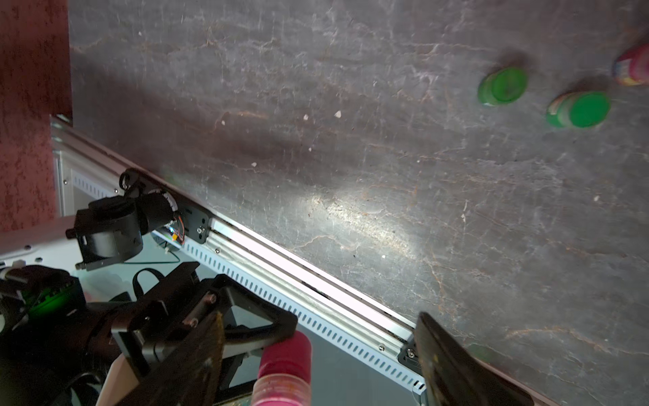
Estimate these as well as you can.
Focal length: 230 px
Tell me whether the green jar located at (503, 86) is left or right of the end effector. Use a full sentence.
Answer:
To reach the green jar located at (503, 86), the hand has to go right.
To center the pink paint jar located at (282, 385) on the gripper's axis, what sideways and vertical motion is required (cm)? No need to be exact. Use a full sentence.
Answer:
In the gripper's own frame, pointing the fingers straight at the pink paint jar located at (282, 385) calls for a shift of 2 centimetres left and 5 centimetres down.
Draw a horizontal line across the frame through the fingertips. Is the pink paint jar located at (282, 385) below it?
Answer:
Yes.
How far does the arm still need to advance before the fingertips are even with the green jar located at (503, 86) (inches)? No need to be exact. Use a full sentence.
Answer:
Measured along the approach axis, the fingertips are short of the green jar located at (503, 86) by 8 inches.
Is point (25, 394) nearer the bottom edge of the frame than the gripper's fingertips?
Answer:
Yes.
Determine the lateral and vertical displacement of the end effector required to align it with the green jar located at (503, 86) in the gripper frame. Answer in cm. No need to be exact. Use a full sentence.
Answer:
Aligning the claw with the green jar located at (503, 86) in the gripper frame takes 19 centimetres right and 8 centimetres up.
